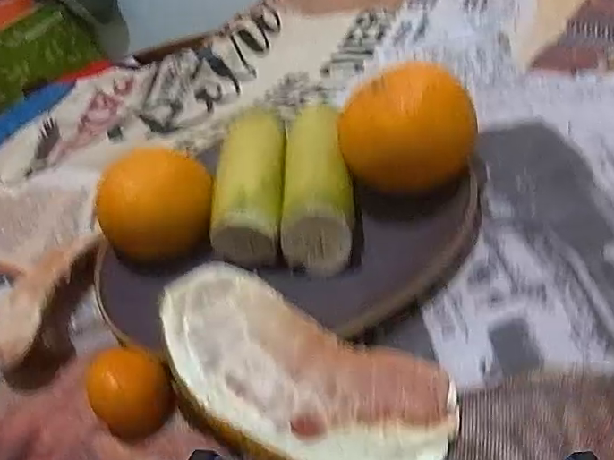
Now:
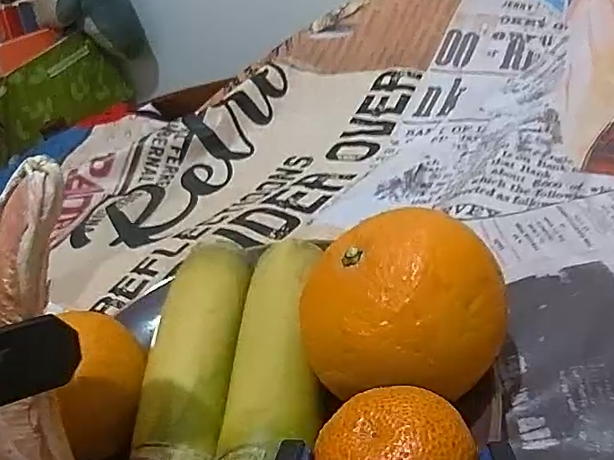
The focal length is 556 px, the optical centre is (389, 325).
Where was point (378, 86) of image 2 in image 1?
[359, 22]
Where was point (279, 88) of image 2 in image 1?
[273, 26]
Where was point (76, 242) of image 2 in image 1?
[115, 139]
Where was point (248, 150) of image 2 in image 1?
[250, 73]
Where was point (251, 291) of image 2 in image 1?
[290, 134]
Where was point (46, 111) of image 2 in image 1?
[22, 73]
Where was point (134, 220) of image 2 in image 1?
[163, 122]
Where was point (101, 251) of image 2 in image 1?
[138, 141]
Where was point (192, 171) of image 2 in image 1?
[204, 89]
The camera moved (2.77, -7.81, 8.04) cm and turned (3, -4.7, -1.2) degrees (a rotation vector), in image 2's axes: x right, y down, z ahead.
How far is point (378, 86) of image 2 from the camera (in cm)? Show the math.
In image 1: (359, 22)
Lens distortion: too large to triangulate
Depth ≈ 44.4 cm
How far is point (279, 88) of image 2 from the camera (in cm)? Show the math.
In image 1: (273, 26)
Lens distortion: too large to triangulate
Depth ≈ 47.0 cm
